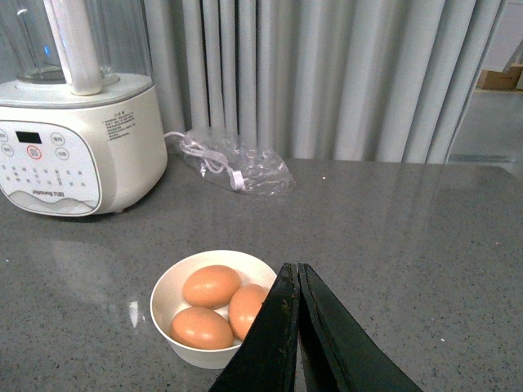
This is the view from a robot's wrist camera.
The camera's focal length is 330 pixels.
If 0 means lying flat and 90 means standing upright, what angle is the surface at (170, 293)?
66°
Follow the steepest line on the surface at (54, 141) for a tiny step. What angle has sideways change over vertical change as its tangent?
2°
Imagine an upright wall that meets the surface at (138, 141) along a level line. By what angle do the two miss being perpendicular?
90°
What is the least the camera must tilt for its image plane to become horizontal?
60°
